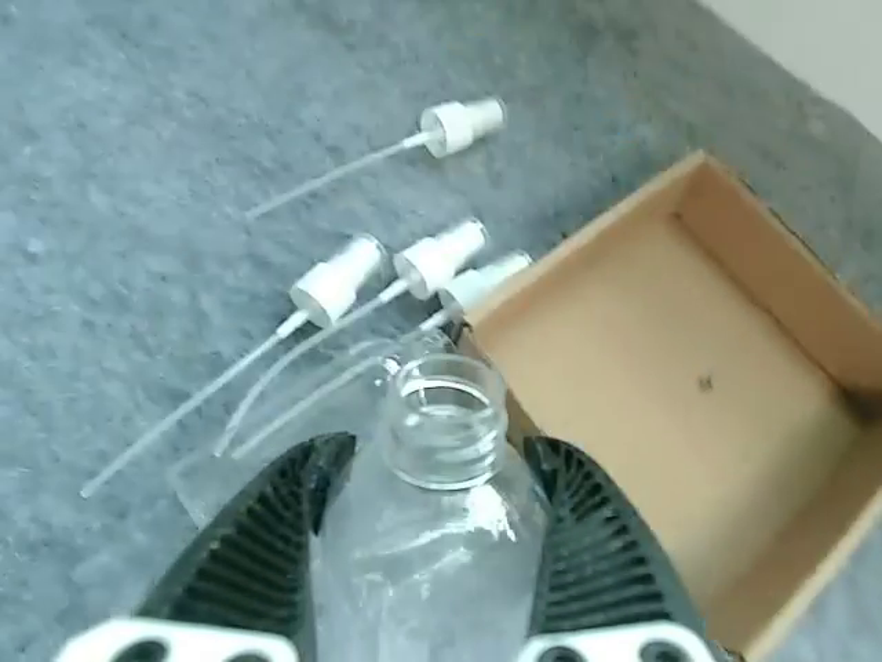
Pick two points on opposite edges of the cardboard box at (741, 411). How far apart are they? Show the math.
Real size ≈ 15.4 cm
Edges: (585, 227), (853, 543)
Size in the image = √((853 - 585)² + (543 - 227)²) = 414 px
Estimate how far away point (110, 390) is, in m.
0.24
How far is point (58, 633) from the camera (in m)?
0.20
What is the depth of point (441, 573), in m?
0.11
